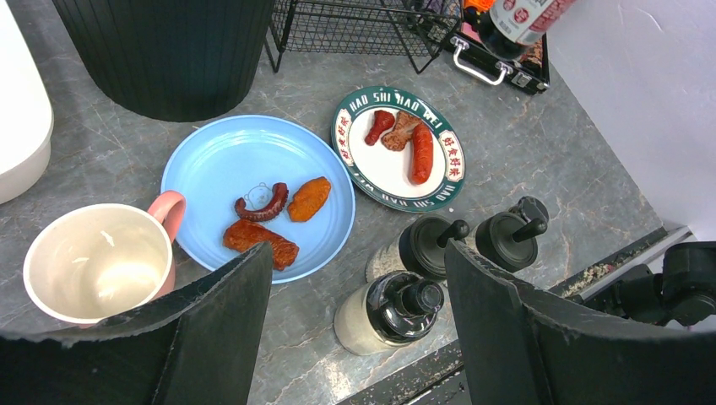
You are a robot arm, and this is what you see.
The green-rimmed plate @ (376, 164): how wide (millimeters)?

199 mm, roughly.

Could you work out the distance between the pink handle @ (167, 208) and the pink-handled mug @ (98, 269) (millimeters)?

The distance is about 86 mm.

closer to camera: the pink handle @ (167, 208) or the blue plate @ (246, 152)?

The pink handle sits closer.

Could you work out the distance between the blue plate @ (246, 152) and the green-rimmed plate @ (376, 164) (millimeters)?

That's roughly 165 mm.

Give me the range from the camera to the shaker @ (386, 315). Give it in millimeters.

289 mm from the camera.

